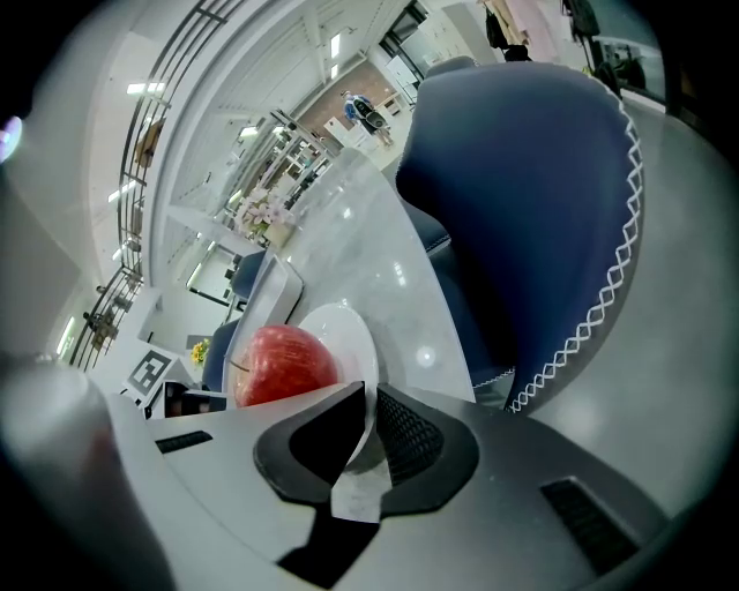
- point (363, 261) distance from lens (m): 0.203
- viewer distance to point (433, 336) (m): 0.117
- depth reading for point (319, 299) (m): 0.236
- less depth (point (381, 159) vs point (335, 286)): point (335, 286)
